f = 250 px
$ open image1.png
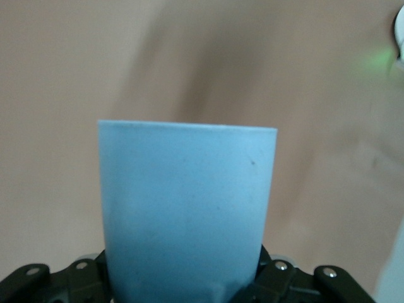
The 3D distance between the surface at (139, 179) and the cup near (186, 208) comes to 2cm.
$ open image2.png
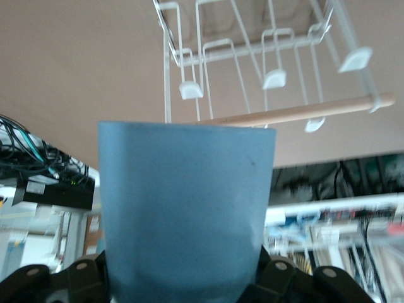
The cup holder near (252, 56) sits 40cm from the camera.
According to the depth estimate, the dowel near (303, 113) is 25cm from the camera.
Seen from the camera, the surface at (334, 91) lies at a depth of 51cm.
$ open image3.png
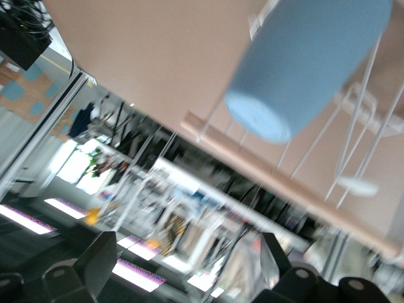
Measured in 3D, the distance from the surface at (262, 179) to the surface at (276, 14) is 12cm.
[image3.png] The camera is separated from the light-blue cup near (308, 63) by 14cm.
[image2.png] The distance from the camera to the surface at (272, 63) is 42cm.
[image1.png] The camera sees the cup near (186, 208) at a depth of 8cm.
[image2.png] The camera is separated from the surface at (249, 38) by 37cm.
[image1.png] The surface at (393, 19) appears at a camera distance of 64cm.
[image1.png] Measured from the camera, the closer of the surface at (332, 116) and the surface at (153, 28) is the surface at (153, 28).
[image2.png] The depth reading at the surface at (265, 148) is 9cm.
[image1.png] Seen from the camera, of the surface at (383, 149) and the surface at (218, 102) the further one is the surface at (383, 149).
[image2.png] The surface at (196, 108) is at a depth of 54cm.
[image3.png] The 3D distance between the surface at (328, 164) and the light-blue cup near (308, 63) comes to 43cm.
